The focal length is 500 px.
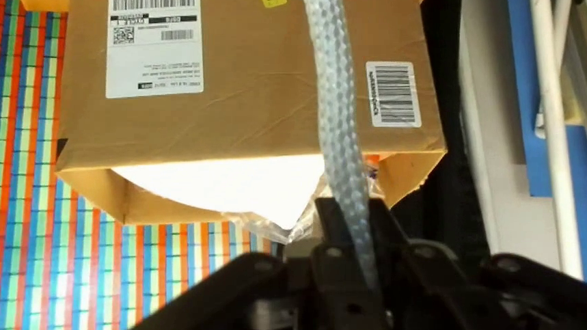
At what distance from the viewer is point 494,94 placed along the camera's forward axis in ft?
4.68

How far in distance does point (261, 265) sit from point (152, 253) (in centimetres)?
86.6

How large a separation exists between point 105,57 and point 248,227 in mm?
334

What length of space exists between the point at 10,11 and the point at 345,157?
108.3cm

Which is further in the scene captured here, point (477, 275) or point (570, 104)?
point (570, 104)

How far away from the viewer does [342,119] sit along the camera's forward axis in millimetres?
160

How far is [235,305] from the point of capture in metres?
0.10

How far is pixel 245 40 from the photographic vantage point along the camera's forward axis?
545mm

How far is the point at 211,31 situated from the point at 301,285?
1.536ft

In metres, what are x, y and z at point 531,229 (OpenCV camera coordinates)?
(0.608, 0.167, 1.334)

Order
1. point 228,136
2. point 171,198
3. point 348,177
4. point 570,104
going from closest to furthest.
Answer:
point 348,177, point 228,136, point 171,198, point 570,104

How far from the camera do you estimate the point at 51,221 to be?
90.5 cm

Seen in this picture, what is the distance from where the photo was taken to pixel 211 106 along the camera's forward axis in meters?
0.52

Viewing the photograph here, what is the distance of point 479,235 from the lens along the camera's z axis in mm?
1048

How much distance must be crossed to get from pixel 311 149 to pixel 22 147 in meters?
0.68

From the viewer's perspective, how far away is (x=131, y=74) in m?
0.52

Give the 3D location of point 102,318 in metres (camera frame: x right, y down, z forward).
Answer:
(-0.343, 0.275, 0.881)

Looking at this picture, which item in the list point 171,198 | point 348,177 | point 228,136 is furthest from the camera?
point 171,198

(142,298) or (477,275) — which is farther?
(142,298)

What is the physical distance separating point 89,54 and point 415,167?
39.7 centimetres

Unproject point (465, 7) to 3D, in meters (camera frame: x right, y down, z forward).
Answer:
(0.493, -0.457, 1.483)

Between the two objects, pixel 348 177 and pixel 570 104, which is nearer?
pixel 348 177

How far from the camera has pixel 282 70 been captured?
0.54 meters
